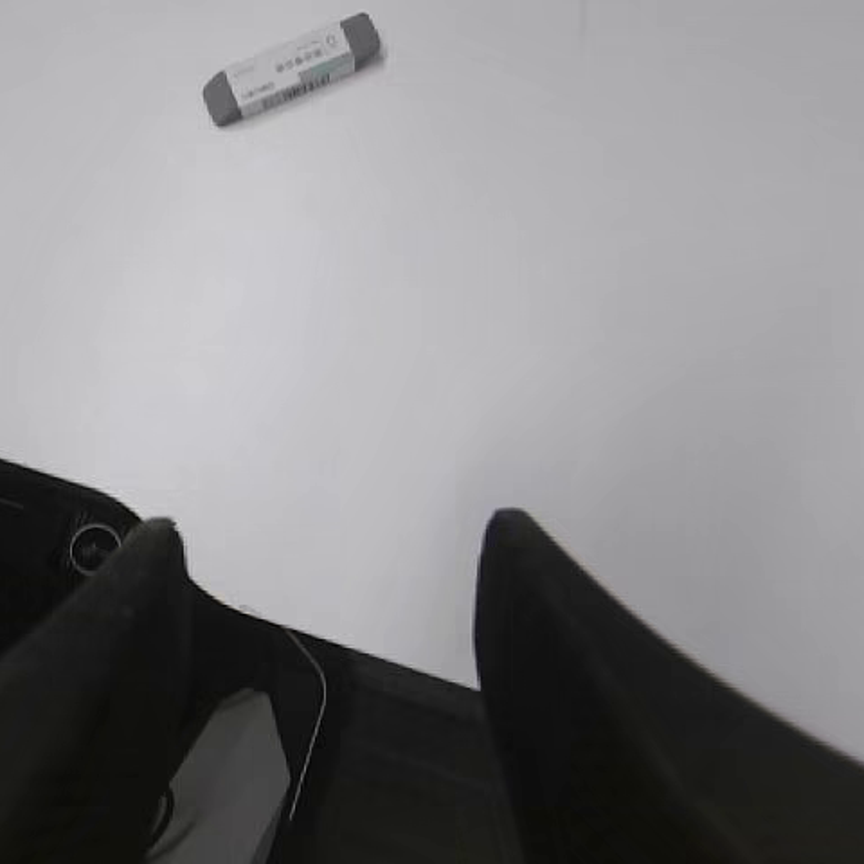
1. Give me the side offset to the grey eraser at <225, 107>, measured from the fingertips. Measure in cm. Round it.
Left by 3 cm.
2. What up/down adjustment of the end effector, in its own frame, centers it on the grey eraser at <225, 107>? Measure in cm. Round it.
Up by 4 cm.
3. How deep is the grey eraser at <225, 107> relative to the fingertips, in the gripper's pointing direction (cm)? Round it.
Approx. 22 cm.
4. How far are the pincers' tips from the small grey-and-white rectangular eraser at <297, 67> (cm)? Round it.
Approx. 23 cm.
